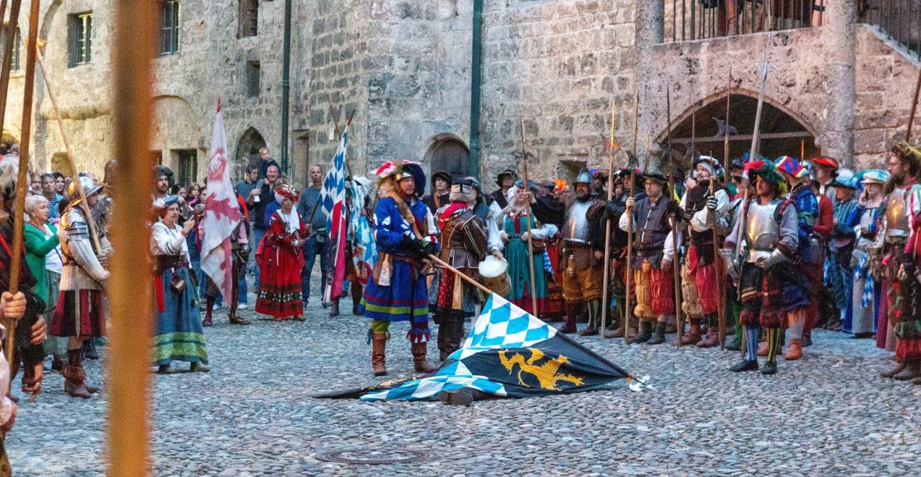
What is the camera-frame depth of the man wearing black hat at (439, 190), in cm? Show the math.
Edge pixels: (448, 173), (433, 214)
Physical span across the view ~ 38.4 cm
Apparent span = sqrt((448 - 433)**2 + (214 - 173)**2) = 44 px
Focal length ~ 1210 px
Depth = focal length * physical span / apparent span = 1210 * 38.4 / 44 = 1056.0 cm
